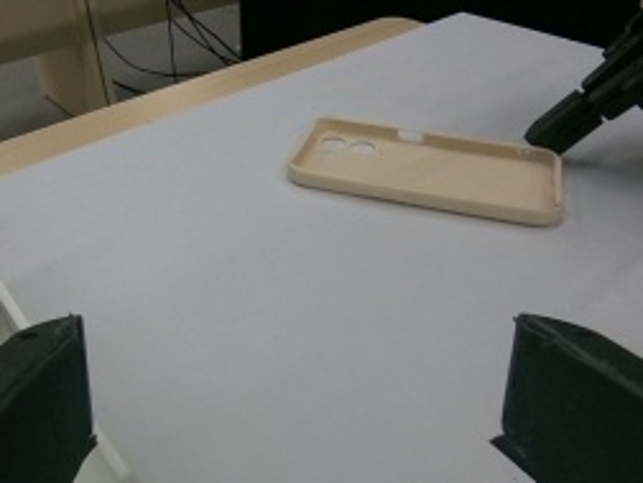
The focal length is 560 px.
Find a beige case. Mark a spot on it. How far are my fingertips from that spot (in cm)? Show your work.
Where the fingertips would meet: pixel (301, 343), depth ≈ 11.4 cm
Beige case: pixel (475, 177), depth ≈ 36.4 cm
Ahead = object depth - fingertip depth = 36.4 - 11.4 = 25.0 cm
Right of the fingertips ≈ 13.6 cm
Down from the fingertips ≈ -9.3 cm
Distance = √(ahead² + right² + down²) = √(25.0² + 13.6² + (-9.3)²) = 29.9 cm
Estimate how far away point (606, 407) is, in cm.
7.7
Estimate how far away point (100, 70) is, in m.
1.651
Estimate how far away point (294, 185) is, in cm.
36.8
